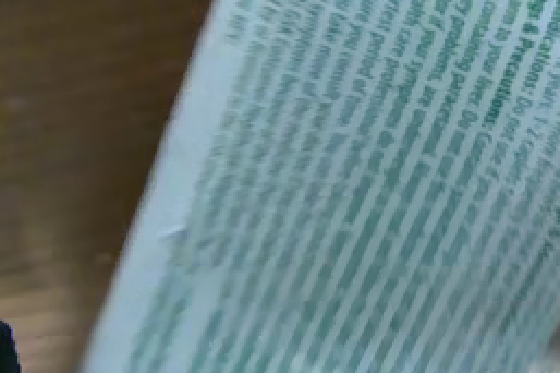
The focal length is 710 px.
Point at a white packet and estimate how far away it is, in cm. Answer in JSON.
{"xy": [449, 64], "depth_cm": 7.1}
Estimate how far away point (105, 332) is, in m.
0.081
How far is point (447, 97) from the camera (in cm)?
7.2
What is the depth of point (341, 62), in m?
0.072
